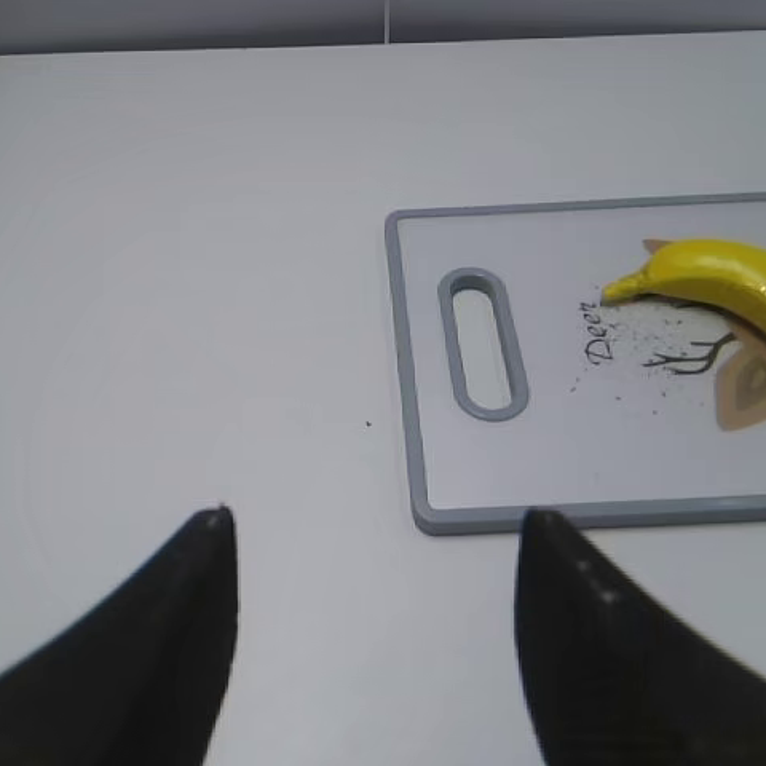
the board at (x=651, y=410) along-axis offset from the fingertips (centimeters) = 27.3
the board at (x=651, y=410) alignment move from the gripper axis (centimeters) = right by 14.6; down by 9.5
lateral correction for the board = right
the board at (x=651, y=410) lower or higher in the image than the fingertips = higher
